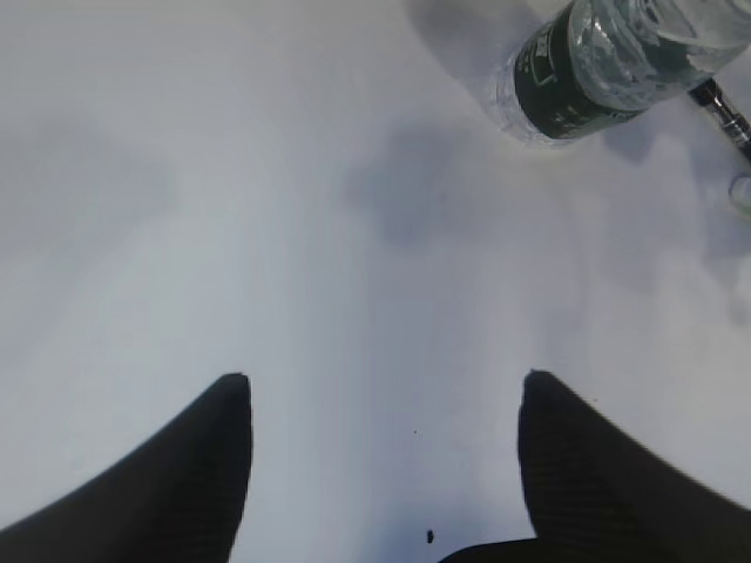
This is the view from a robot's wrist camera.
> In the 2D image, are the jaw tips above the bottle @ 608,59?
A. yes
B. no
B.
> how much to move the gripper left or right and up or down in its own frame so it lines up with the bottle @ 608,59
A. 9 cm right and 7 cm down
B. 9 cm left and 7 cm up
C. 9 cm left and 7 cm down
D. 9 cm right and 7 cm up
D.
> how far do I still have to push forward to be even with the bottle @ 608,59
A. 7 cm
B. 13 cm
B.
